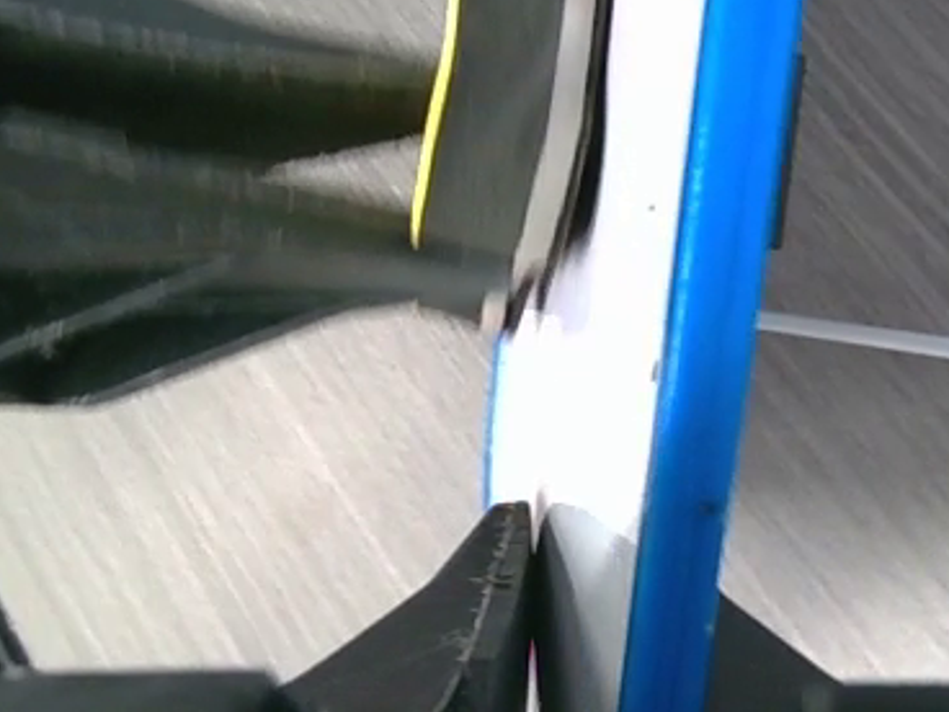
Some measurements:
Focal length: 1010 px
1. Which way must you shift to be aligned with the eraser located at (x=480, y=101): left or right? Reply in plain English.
The lateral correction needed for the eraser located at (x=480, y=101) is to the left.
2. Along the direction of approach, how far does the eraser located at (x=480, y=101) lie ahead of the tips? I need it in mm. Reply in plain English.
Along the gripper's pointing direction, the eraser located at (x=480, y=101) lies ahead of the fingertips by 14 mm.
